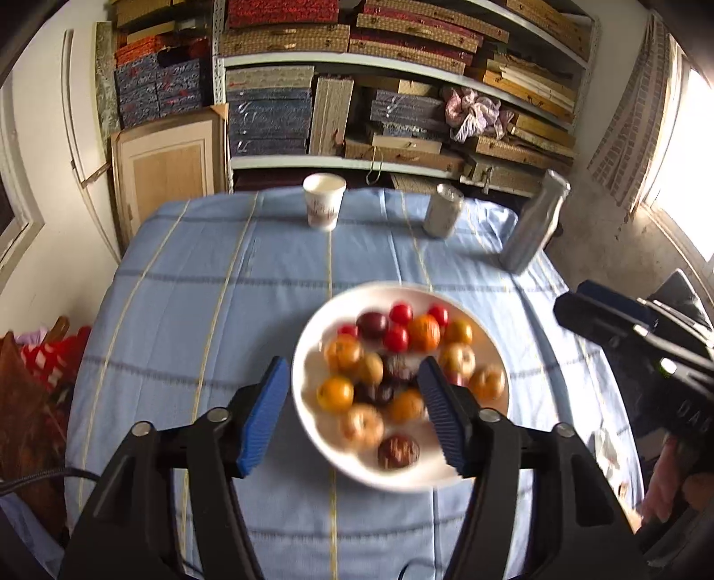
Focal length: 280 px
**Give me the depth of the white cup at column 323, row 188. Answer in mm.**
459mm

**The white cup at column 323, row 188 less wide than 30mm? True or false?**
false

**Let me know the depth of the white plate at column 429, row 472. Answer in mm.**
226mm

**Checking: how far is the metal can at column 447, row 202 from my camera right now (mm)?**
451mm

